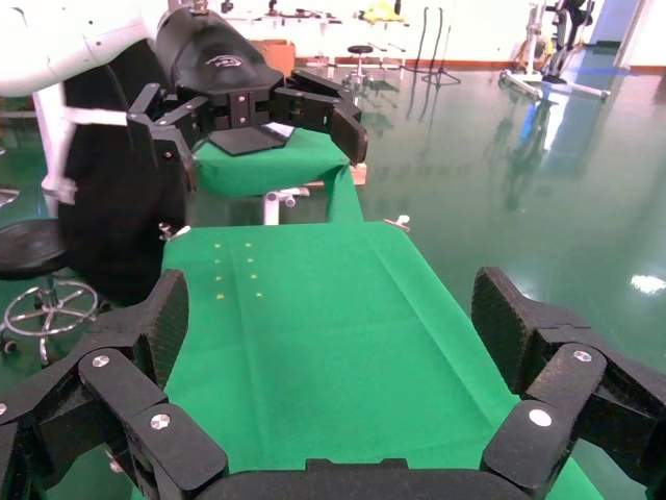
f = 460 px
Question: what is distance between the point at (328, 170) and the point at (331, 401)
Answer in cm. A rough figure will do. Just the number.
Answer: 97

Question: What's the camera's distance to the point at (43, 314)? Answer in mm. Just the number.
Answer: 1319

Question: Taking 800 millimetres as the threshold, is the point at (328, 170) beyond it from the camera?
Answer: Yes.

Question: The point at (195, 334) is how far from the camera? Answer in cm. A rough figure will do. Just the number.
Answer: 75

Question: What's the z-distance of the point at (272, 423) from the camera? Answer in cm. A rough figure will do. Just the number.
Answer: 61

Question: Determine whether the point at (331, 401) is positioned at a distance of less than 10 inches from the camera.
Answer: No.

